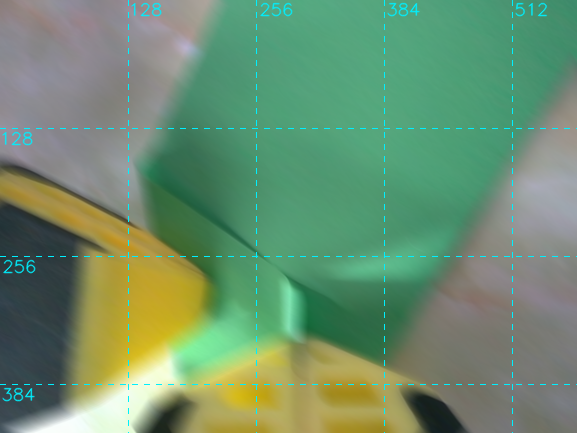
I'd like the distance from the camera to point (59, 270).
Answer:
About 6.9 centimeters
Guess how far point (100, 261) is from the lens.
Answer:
About 7.2 centimeters
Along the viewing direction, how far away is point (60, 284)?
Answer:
About 7.0 centimeters
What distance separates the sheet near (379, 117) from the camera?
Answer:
About 9.0 centimeters
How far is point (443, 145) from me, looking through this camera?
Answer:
About 8.4 centimeters
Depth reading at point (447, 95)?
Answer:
About 8.3 centimeters
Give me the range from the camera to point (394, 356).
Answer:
About 8.7 centimeters
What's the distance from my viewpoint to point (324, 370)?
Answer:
About 7.2 centimeters
